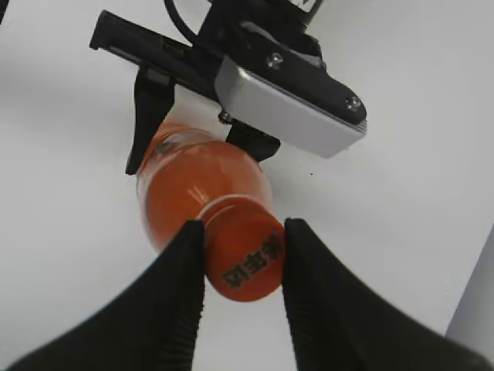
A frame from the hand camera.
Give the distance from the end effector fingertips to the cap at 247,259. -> 9 millimetres
